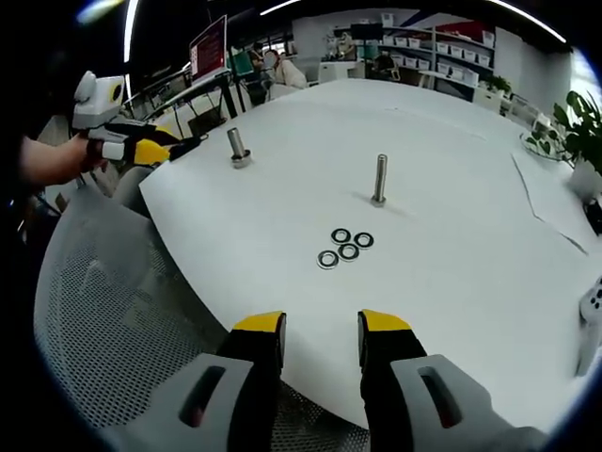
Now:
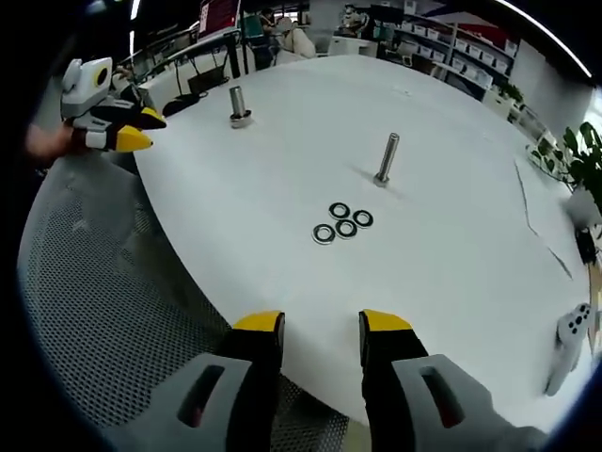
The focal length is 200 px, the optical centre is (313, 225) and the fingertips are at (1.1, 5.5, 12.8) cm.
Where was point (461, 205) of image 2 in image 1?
[460, 211]
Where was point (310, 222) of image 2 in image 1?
[314, 250]
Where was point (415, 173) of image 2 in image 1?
[410, 188]
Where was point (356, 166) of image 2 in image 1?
[352, 191]
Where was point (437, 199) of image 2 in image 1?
[436, 209]
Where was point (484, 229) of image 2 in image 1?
[487, 229]
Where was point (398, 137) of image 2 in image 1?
[386, 157]
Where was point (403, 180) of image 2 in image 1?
[399, 197]
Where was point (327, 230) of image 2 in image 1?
[331, 255]
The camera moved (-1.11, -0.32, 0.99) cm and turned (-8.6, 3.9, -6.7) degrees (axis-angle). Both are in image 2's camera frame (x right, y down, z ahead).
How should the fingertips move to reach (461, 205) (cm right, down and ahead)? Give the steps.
Same point in image 1: (460, 211)
Lens distortion: too large to triangulate
Depth by eye ≈ 19.4 cm
Right of the camera ≈ 18.0 cm
Down from the camera ≈ -2.4 cm
From the fingertips = (right, down, depth) - fingertips = (18.0, -2.4, 19.4) - (1.1, 5.5, 12.8) = (16.9, -7.9, 6.6) cm
Would the fingertips close on that exact spot? no
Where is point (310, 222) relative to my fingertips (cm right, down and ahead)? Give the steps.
Same point in image 1: (314, 250)
Lens distortion: small
With the camera's turn undone = (314, 250) rotated by (8.6, -3.9, 6.7) degrees = (299, 219)
Parallax in x = 299 - 310 = -11 px
Pixels from centre = 299 - 313 = -14 px
Depth = (focal length · move right - pixels from centre · move ahead) / parallax = (200 · (-1.11) - (-14) · 0.99) / (-11) = (-222 - (-13.86)) / (-11) = -208.14 / (-11) = 18.9 cm
Right of the camera = (x - centre x) · depth / focal length = (310 - 313) · 18.9 / 200 = -0.3 cm
Down from the camera = (y - centre y) · depth / focal length = (222 - 225) · 18.9 / 200 = -0.3 cm
From the fingertips = (right, down, depth) - fingertips = (-0.3, -0.3, 18.9) - (1.1, 5.5, 12.8) = (-1.4, -5.8, 6.1) cm
Would the fingertips close on that exact spot? no
